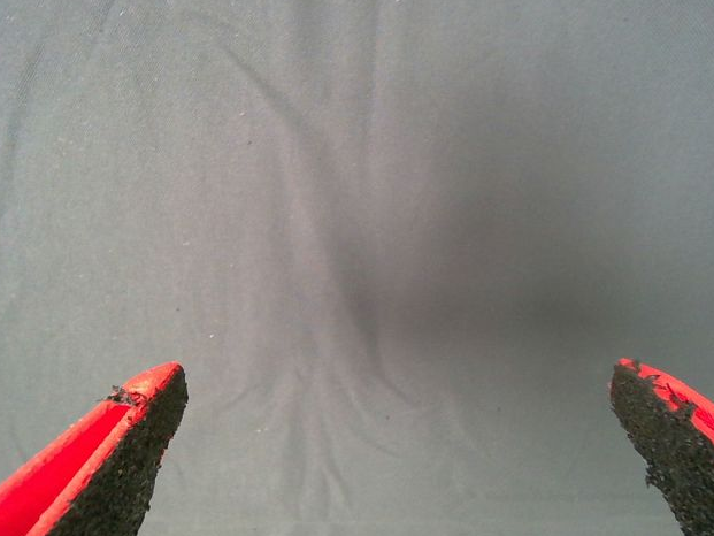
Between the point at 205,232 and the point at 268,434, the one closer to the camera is the point at 205,232.
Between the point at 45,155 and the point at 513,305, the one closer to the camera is the point at 45,155.
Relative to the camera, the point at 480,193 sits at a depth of 20.5cm.
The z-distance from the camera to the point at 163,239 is 20.5cm.
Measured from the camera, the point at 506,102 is 19.1cm away.
